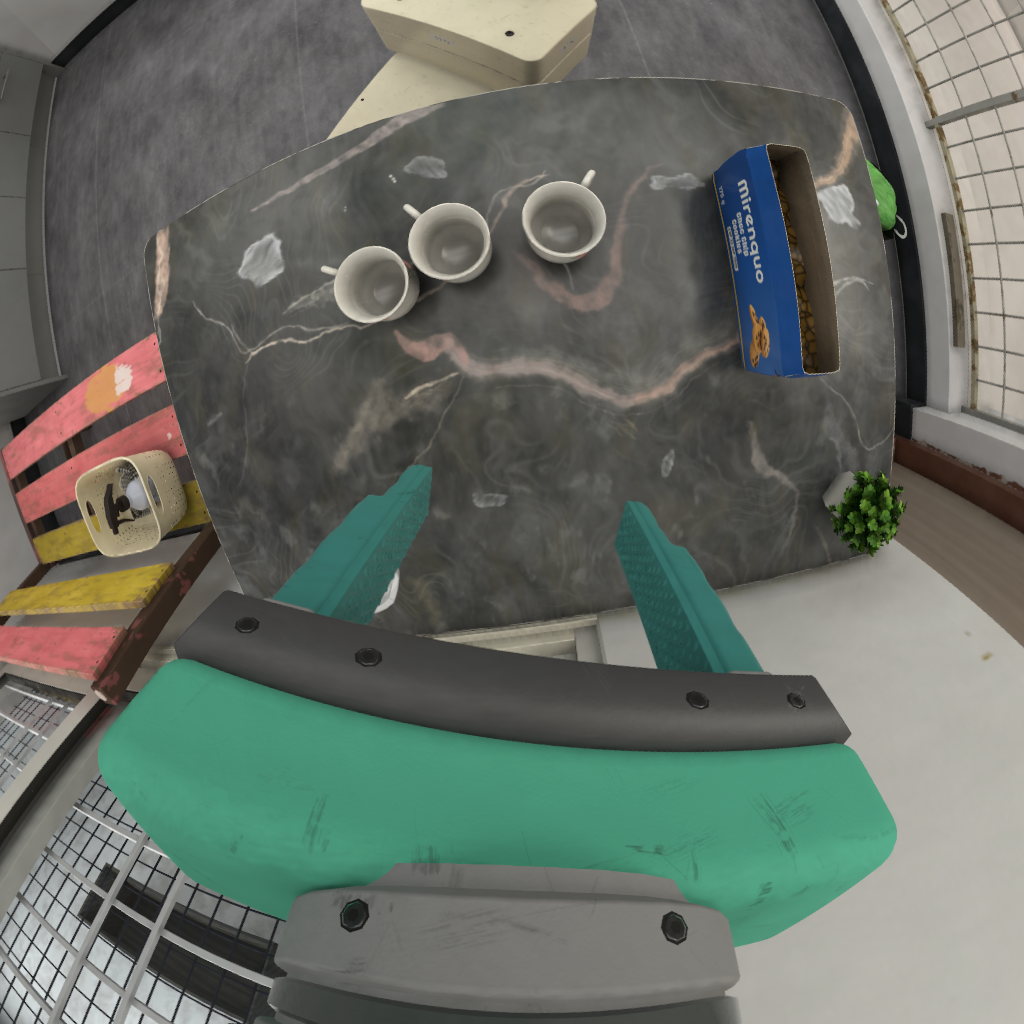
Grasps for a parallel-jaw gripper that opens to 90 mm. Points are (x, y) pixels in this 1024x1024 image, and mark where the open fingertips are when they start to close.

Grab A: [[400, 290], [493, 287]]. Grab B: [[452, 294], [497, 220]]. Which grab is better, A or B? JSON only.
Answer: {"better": "B", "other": "slips"}

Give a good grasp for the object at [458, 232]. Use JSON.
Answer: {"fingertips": [[404, 225], [498, 225]]}

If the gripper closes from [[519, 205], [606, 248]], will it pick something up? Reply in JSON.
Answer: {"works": true}

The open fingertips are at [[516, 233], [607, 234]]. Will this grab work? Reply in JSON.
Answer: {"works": true}

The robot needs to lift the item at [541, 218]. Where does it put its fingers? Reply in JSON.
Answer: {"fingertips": [[513, 211], [611, 235]]}

